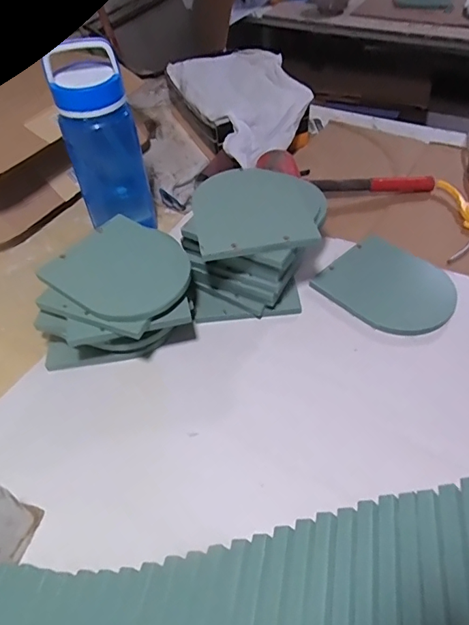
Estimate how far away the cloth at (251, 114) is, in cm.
97.8
